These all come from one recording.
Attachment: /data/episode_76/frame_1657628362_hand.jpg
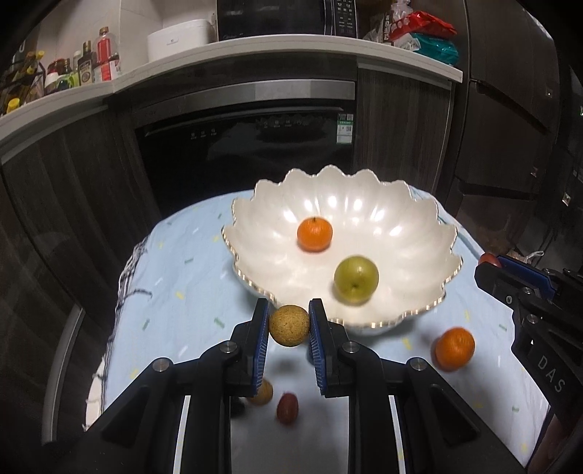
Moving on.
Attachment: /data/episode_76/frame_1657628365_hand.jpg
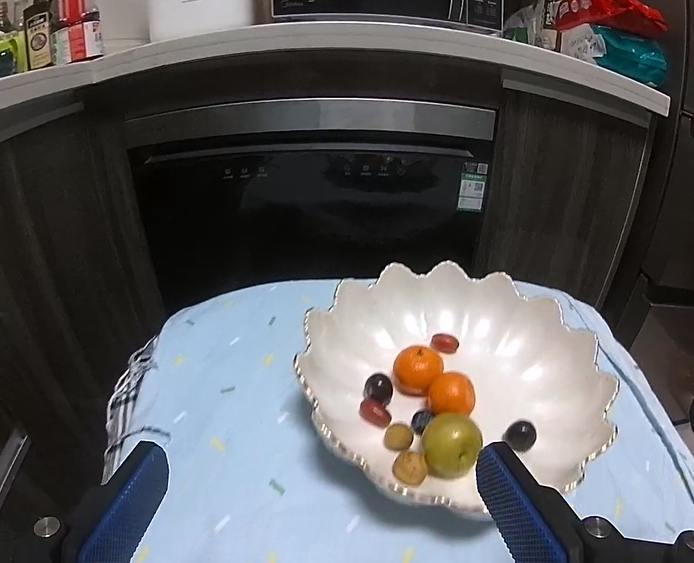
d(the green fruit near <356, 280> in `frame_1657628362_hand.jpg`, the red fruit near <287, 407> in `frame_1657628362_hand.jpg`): 13.4 centimeters.
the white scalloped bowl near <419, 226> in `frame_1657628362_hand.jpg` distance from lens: 27.7 centimeters.
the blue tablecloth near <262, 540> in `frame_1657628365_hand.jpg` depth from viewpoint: 22.7 centimeters.
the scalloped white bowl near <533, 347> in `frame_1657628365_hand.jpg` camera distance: 37.4 centimeters.
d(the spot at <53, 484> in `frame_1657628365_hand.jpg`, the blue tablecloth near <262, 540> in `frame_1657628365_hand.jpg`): 38.2 centimeters.
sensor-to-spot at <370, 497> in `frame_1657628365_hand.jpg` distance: 26.3 centimeters.
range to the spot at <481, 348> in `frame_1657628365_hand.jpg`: 39.7 centimeters.
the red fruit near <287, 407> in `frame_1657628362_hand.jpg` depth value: 14.7 centimeters.
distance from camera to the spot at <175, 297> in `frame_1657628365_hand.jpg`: 70.9 centimeters.
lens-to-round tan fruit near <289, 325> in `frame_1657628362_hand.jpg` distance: 10.5 centimeters.
